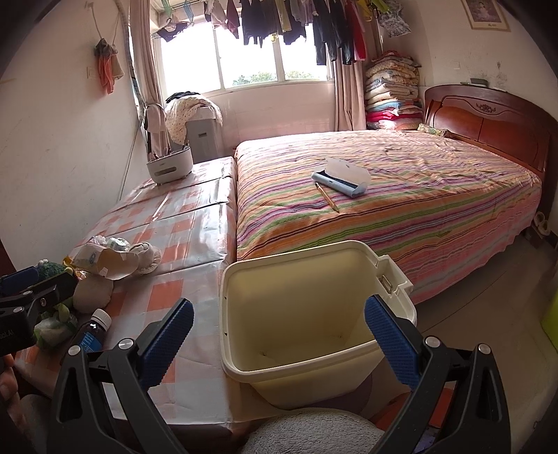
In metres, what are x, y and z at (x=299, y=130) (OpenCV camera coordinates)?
(0.279, -1.434, 2.613)

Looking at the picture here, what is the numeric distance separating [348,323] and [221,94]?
110.30 inches

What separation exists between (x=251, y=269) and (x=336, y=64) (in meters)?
2.92

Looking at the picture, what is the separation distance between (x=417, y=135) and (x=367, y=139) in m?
0.69

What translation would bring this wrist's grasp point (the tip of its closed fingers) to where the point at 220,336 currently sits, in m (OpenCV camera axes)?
(-0.061, 0.065, 0.071)

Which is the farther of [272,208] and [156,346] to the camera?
[272,208]

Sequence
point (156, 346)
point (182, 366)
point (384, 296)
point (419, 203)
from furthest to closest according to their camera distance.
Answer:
point (419, 203), point (384, 296), point (182, 366), point (156, 346)

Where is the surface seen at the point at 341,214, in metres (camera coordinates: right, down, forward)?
(0.118, -0.044, 0.392)

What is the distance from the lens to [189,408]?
5.39 inches

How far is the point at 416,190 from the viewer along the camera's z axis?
1.469ft

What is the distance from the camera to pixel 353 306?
333mm

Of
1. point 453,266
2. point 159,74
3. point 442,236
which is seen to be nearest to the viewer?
point 442,236

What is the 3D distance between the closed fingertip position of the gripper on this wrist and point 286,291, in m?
0.20

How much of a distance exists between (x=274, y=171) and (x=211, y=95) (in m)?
2.30

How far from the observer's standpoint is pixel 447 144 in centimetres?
107.1

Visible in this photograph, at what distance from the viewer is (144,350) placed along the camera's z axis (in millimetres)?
62

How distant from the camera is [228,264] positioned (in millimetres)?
332

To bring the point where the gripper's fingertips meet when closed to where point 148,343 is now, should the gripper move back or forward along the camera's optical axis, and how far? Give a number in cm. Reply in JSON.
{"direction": "back", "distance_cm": 6.2}

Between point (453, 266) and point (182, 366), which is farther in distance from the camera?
point (453, 266)

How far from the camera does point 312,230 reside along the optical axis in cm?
38.1

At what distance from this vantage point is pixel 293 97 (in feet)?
7.78

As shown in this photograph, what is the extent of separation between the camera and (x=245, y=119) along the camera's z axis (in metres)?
2.42

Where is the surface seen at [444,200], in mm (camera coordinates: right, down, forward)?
(426, -96, 426)

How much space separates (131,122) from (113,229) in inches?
49.03

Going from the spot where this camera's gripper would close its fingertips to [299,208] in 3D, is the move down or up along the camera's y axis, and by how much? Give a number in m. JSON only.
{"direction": "up", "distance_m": 0.096}

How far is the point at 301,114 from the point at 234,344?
9.501ft

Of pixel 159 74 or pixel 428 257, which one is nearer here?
pixel 428 257
